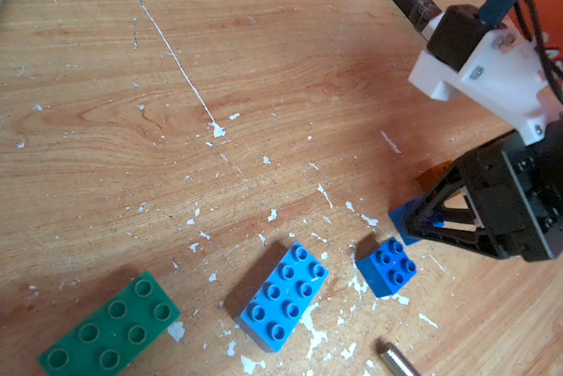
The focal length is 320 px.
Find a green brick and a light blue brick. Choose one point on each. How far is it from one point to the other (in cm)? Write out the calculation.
Green brick: at (82, 362), depth ~ 15.8 cm
Light blue brick: at (268, 319), depth ~ 19.5 cm
Offset in the image plane ~ 9.4 cm
Depth offset = 19.5 - 15.8 = 3.7 cm
Total distance = sqrt(offset in the image plane**2 + depth offset**2) = sqrt(9.4**2 + 3.7**2) = 10.1 cm
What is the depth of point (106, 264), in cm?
19.3
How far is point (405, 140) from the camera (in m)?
0.32
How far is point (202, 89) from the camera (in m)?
0.26
